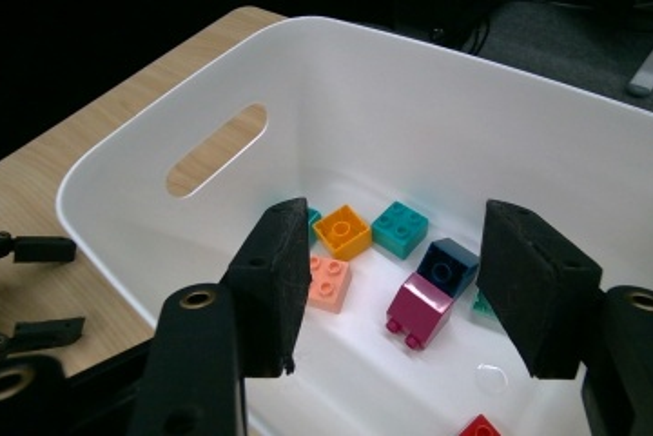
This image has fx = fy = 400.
**To push the dark blue brick located at (447, 266) aside, should the gripper travel along the right or left part of the frame?**
right

**Which side of the dark blue brick located at (447, 266), left or right, should a spoon go if it must sit between the dark blue brick located at (447, 266) and the orange brick located at (343, 229) in the picture?**
left

